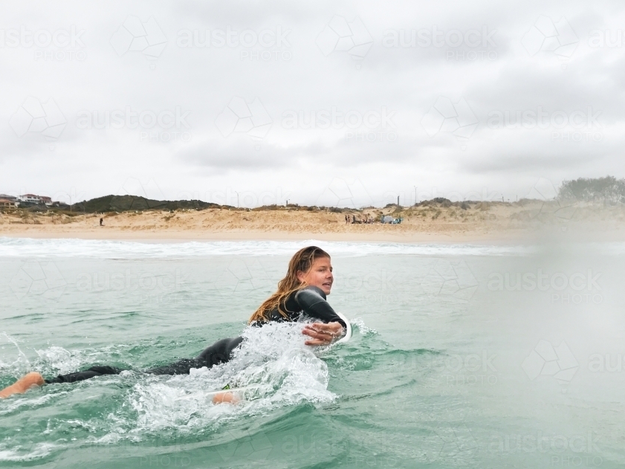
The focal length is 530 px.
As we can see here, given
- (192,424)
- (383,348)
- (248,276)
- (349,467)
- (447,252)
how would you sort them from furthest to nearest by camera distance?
1. (447,252)
2. (248,276)
3. (383,348)
4. (192,424)
5. (349,467)

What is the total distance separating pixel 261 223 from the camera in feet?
119

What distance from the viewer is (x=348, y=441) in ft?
12.6

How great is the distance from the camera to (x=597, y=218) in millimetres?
6287

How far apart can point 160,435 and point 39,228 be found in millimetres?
34930

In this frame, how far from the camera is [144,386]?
4975 mm

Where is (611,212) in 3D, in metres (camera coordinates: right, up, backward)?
(7.38, 0.53, -13.25)

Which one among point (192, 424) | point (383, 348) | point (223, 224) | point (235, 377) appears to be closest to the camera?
point (192, 424)

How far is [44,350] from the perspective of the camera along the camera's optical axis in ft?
22.0

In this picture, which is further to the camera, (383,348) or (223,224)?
(223,224)

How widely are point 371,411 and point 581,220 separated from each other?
2758 mm

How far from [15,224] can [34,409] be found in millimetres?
36192

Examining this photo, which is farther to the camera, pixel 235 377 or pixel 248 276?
pixel 248 276

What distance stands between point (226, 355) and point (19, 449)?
2.29m

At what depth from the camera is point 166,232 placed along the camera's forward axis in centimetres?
3446

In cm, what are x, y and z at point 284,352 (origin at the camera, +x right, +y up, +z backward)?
(-29, -120, -534)

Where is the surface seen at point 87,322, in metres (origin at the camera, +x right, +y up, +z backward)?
(-3.70, -1.46, -8.54)

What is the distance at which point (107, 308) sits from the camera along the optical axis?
9785 mm

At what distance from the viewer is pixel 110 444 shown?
12.3 ft

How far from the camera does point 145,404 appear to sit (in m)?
4.51

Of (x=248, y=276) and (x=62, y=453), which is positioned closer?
(x=62, y=453)

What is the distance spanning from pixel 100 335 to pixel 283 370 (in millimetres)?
3883

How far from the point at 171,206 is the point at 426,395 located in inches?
1661
